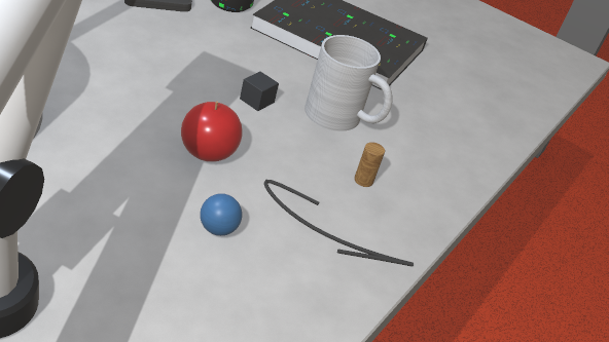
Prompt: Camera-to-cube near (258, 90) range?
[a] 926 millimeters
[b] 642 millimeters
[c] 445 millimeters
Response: a

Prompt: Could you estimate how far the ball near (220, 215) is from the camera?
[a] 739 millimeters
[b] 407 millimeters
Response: a

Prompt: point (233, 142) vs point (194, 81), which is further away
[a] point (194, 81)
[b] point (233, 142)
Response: a

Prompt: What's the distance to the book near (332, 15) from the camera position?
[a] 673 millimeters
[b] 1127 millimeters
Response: b

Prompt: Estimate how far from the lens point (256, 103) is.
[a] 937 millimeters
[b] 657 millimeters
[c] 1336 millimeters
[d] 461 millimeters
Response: a

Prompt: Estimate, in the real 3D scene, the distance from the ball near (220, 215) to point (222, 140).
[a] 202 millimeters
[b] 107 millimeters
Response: b

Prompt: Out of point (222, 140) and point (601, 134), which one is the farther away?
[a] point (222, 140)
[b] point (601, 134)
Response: b

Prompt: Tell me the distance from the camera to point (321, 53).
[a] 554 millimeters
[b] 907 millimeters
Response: b

